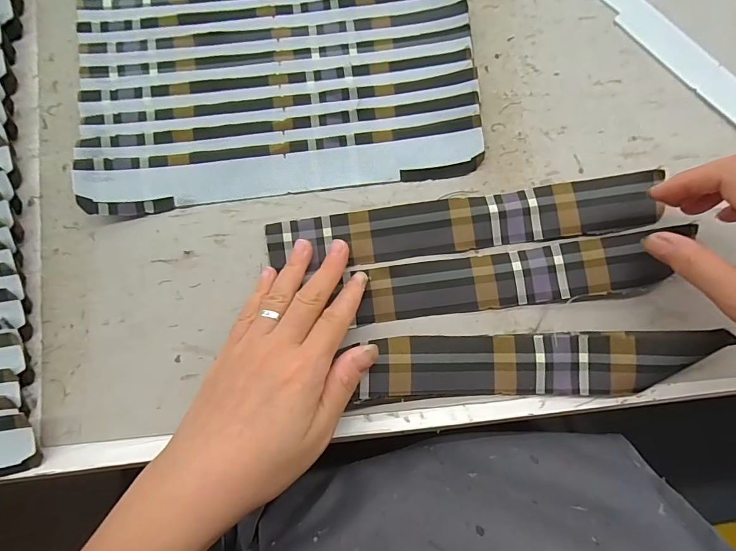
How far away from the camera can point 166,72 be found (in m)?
0.27

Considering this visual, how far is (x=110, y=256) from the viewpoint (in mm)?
258

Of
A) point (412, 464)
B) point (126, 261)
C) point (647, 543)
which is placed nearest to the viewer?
point (647, 543)

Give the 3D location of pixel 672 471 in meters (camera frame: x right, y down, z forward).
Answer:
(0.418, 0.269, 0.549)

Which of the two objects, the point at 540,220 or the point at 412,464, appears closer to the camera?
the point at 412,464

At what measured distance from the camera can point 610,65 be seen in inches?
11.02

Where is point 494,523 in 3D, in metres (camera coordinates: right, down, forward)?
(0.057, 0.112, 0.181)

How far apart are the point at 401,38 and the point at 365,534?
29.8 cm

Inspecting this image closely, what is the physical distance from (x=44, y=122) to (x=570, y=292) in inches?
14.28

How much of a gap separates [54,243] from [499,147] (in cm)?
30.0

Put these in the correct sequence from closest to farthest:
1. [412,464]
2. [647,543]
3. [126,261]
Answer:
[647,543]
[412,464]
[126,261]

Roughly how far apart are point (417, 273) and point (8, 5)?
31.6 cm

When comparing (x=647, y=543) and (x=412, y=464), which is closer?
(x=647, y=543)

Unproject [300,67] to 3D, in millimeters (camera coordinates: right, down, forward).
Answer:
(-46, -142, 273)

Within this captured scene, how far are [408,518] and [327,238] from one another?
165mm

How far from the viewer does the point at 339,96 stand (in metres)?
0.27

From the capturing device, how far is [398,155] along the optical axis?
0.27 m

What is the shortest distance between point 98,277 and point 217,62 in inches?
6.43

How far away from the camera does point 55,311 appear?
254mm

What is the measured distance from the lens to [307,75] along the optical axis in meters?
0.27

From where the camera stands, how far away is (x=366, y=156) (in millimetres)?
268

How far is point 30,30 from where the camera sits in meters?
0.27

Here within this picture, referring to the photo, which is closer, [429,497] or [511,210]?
[429,497]
